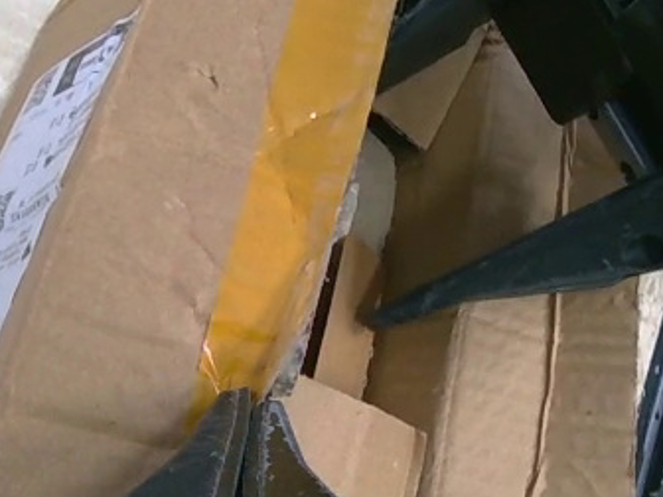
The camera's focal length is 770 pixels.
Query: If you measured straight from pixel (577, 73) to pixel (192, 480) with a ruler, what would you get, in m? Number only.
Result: 0.157
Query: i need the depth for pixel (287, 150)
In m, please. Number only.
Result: 0.164
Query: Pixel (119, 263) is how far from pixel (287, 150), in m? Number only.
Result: 0.042
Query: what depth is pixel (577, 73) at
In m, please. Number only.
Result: 0.207
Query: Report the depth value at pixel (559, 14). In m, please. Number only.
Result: 0.202
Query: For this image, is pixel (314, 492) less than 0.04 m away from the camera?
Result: no
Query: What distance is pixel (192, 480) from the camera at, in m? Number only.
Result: 0.097
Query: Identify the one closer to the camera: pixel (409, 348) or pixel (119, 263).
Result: pixel (119, 263)
